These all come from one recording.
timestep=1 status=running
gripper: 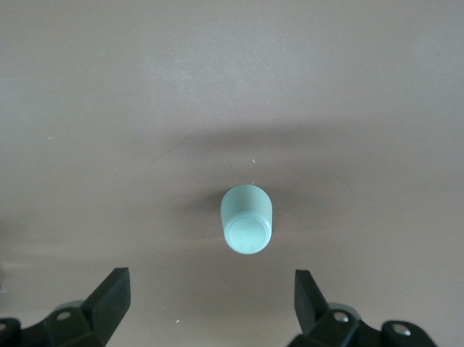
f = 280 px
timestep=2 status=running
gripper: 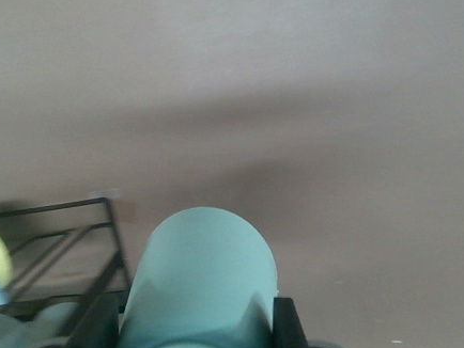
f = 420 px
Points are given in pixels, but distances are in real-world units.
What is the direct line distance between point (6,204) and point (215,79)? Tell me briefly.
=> Estimated: 259 millimeters.
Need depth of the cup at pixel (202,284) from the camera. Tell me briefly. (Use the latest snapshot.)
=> About 148 millimeters from the camera.
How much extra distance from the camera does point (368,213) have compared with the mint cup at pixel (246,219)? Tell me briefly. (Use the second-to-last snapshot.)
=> Looks like 87 millimeters.
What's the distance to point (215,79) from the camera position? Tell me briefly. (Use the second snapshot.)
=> Estimated at 389 millimeters.
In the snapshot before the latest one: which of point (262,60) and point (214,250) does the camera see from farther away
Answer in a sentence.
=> Point (214,250) is more distant.
